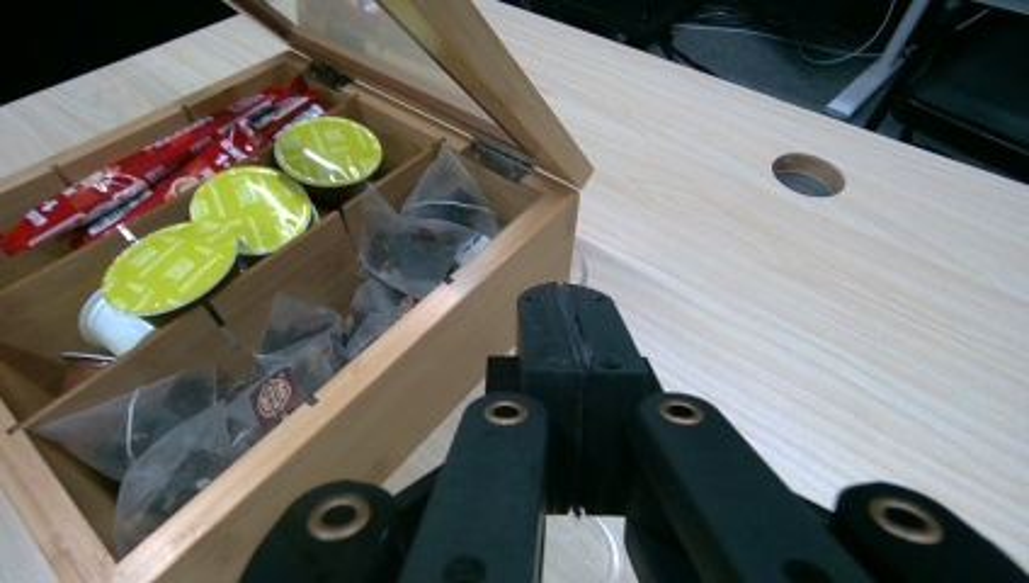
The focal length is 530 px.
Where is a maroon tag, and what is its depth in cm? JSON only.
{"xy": [277, 397], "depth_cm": 20.4}
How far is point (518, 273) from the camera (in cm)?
24.3
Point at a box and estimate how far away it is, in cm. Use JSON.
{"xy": [348, 436], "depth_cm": 19.4}
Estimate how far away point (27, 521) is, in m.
0.158
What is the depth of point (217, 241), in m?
0.223
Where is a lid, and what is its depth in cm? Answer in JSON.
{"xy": [377, 44], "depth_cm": 26.9}
